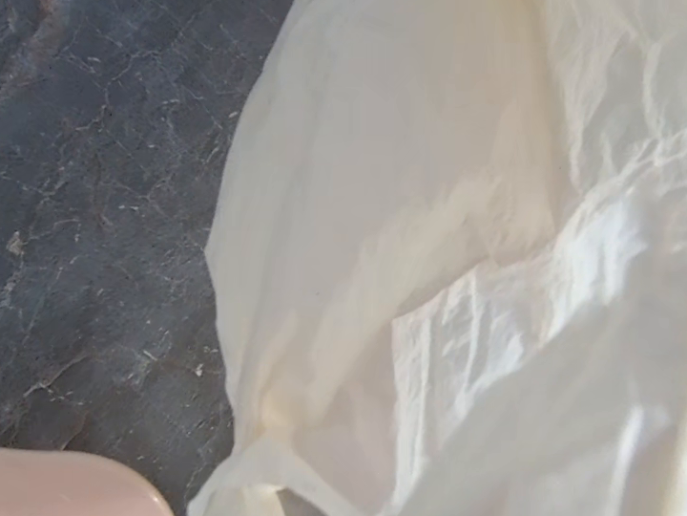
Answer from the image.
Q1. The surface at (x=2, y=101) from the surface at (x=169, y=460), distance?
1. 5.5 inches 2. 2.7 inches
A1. 1

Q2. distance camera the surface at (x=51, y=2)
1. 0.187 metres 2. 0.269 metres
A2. 2

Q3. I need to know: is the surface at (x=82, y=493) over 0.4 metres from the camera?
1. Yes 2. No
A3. 2

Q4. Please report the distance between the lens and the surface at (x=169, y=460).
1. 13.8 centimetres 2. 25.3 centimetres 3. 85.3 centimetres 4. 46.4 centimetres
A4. 2

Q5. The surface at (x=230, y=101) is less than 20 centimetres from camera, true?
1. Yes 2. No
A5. 2

